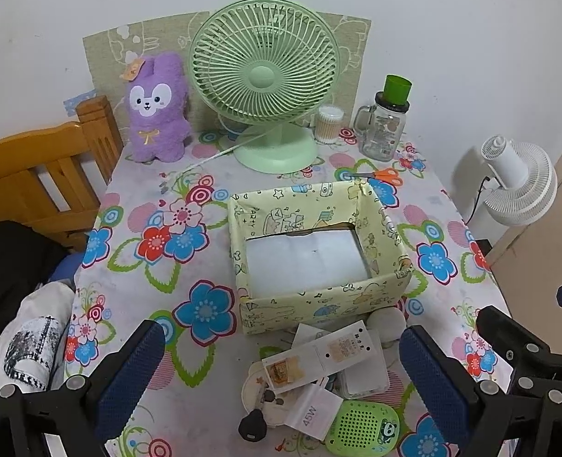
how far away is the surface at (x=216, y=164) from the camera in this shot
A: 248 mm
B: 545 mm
B
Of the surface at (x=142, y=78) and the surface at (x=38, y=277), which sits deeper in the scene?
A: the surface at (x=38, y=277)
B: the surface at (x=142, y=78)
A
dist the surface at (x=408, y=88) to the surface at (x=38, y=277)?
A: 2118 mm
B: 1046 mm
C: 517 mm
B
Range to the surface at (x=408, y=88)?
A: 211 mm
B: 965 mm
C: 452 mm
C
